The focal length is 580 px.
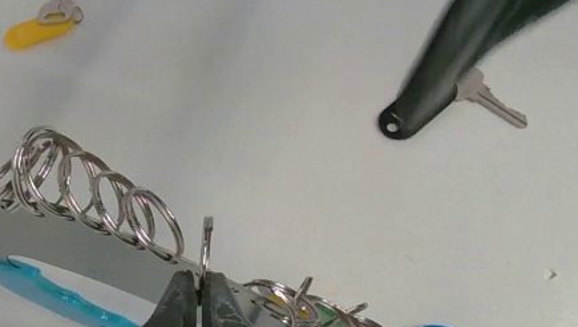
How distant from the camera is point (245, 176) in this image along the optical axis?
12.11 inches

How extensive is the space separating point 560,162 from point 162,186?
0.203 metres

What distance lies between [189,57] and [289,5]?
71mm

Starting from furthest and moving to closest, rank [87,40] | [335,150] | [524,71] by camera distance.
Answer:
1. [87,40]
2. [524,71]
3. [335,150]

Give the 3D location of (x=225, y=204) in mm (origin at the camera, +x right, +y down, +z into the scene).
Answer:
(-34, 21, 300)

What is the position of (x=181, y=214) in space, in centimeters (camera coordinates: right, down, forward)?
(-5.7, 2.7, 29.7)

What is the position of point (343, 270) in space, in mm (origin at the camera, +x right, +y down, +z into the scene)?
(25, 52, 280)

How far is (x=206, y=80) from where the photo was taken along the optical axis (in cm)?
34.2

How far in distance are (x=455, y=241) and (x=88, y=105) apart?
0.714 feet

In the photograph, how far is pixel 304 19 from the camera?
1.189ft

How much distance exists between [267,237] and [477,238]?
101 mm

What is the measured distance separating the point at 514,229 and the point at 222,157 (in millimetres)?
150

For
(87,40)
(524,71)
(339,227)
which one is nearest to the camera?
(339,227)

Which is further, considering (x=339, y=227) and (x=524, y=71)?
(x=524, y=71)

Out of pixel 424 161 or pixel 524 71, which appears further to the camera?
pixel 524 71

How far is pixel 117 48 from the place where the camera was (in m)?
0.358

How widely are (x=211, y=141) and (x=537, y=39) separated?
19.1cm

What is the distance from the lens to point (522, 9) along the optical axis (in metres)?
0.135

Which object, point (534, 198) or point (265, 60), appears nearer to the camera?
point (534, 198)

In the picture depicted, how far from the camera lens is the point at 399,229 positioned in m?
0.290

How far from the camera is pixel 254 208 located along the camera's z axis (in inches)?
11.74

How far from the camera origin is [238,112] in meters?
0.329

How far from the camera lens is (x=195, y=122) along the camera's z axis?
1.070 feet
